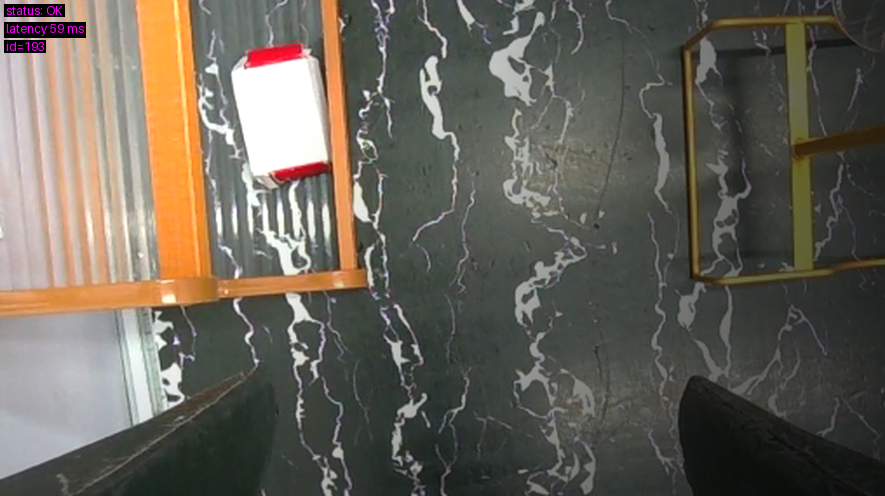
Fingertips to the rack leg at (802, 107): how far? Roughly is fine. The rack leg at (802, 107) lies roughly 0.34 metres from the fingertips.
